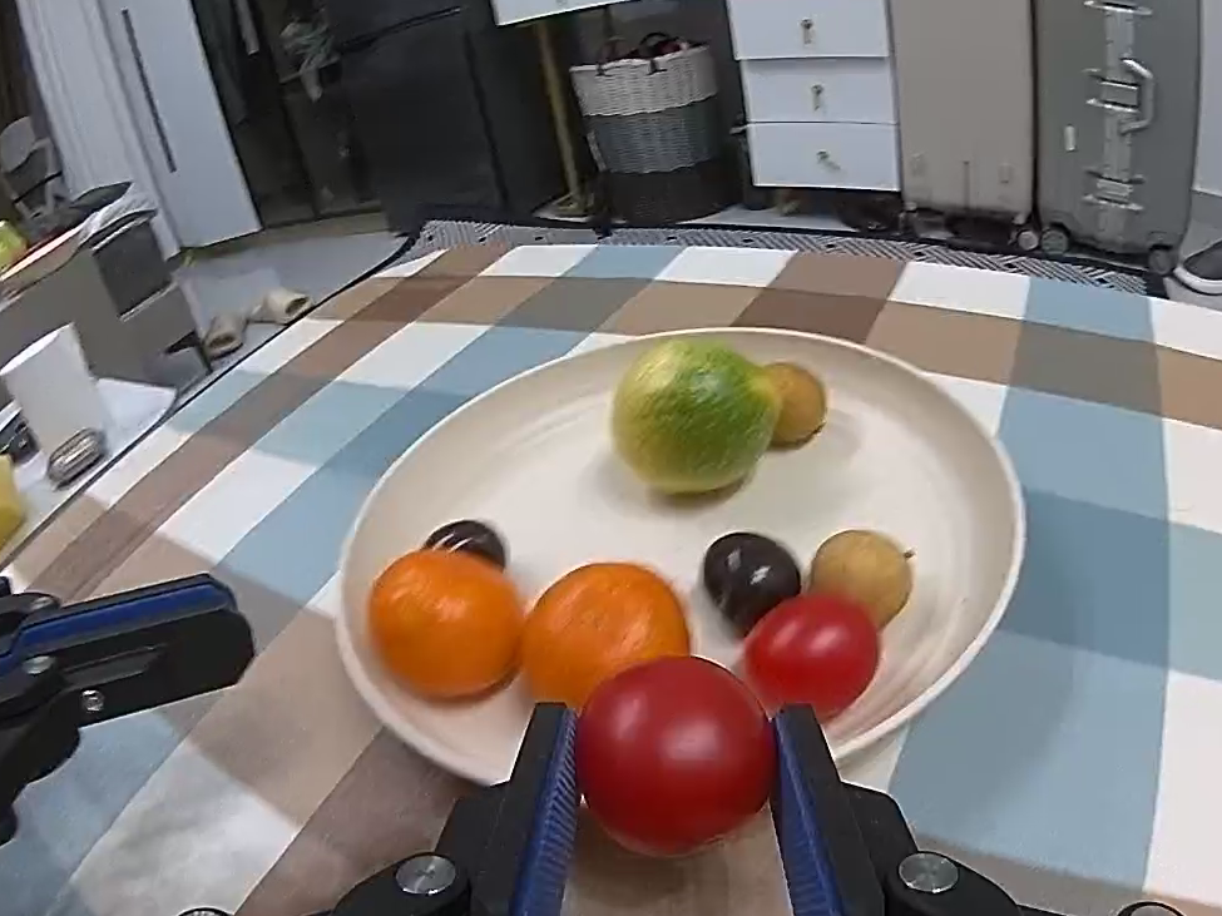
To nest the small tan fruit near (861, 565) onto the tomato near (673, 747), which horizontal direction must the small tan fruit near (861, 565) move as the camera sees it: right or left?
Left
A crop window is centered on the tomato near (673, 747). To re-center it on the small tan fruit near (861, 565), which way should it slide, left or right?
Right
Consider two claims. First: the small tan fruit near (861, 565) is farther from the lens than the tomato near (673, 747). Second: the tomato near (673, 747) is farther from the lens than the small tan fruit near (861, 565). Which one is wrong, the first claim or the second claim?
The second claim
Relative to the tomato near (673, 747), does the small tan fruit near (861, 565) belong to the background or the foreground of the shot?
The background
